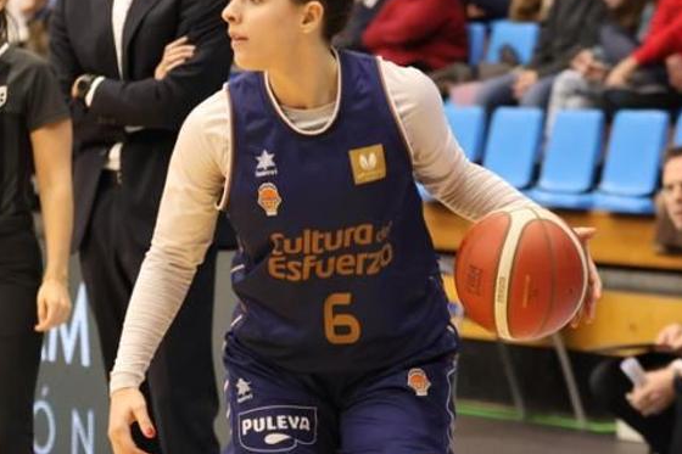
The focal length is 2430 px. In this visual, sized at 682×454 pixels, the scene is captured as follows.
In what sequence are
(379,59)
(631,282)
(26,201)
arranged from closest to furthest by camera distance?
1. (379,59)
2. (26,201)
3. (631,282)

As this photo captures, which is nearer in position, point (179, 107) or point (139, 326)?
point (139, 326)

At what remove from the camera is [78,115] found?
6.87 meters

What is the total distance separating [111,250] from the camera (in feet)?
21.8

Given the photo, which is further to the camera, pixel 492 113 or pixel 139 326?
pixel 492 113

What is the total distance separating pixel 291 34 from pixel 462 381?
726cm

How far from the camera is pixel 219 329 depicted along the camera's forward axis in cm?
868

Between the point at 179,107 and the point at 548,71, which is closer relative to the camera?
the point at 179,107

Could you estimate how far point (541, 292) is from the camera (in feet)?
15.4

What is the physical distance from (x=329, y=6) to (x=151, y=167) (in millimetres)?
2089

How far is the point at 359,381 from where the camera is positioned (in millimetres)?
4528

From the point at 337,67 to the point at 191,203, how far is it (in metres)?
0.38

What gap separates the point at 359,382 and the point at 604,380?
3.82m

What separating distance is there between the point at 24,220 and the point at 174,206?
167 cm

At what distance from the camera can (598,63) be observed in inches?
469

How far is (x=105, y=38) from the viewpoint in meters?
6.63

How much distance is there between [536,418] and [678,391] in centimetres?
337

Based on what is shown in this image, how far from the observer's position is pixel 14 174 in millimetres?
6204

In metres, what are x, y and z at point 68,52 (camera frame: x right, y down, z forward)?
(-0.76, -0.49, 6.76)

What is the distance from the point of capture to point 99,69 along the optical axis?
21.9 ft

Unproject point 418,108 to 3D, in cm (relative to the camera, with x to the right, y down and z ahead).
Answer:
(14, -22, 454)

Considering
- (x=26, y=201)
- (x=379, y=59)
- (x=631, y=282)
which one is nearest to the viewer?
(x=379, y=59)

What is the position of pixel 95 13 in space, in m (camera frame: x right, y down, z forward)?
(-0.67, -0.59, 6.65)
